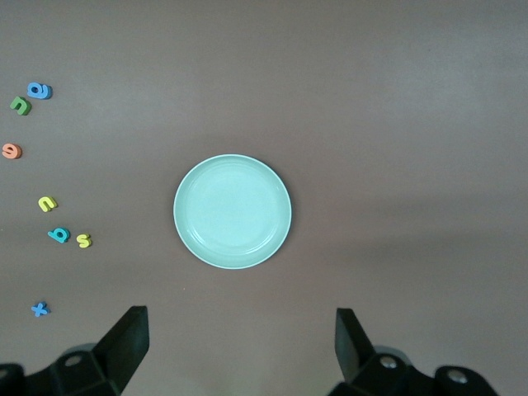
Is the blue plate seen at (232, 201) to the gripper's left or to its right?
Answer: left
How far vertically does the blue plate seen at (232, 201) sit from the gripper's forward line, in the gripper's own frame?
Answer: up: 1.0 cm
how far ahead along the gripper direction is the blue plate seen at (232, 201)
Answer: 39.4 cm
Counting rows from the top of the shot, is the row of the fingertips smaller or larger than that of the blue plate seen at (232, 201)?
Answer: larger
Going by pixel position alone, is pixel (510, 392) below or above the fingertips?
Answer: below
